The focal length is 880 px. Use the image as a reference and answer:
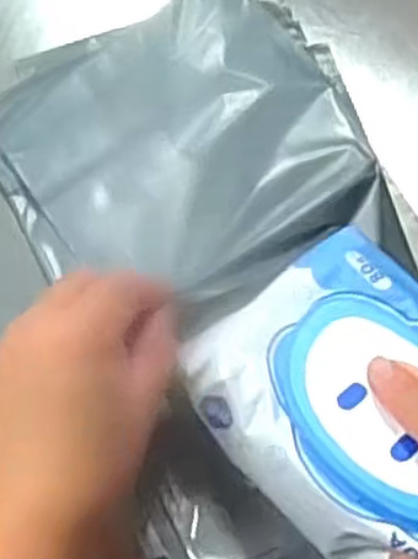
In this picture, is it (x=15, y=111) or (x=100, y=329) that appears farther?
(x=15, y=111)

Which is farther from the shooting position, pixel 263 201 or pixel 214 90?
pixel 214 90

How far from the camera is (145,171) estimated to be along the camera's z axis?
0.51m

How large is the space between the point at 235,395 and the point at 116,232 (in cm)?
14.6

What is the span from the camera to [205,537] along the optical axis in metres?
0.41

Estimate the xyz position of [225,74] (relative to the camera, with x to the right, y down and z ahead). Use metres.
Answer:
(0.010, -0.120, 0.508)

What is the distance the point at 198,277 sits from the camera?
1.415 feet

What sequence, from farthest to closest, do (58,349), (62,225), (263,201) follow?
1. (62,225)
2. (263,201)
3. (58,349)

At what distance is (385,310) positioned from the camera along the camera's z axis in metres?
0.39

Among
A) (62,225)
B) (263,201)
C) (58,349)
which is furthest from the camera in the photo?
(62,225)

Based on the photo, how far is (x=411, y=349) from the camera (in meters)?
0.38

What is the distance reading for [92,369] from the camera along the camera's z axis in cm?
36.2

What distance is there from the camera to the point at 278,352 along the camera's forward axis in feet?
1.27

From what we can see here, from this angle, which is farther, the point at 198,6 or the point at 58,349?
the point at 198,6

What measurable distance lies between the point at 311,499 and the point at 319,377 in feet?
0.16

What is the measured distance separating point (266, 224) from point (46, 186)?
0.474 feet

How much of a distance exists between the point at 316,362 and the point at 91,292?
10.0cm

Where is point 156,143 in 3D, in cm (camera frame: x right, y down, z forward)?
(-3.0, -7.9, 50.9)

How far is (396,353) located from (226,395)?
0.07m

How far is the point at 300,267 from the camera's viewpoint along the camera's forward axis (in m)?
0.41

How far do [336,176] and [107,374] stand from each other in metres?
0.16

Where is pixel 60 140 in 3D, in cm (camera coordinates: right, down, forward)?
(-8.8, -8.2, 52.0)

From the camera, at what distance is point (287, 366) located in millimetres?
382
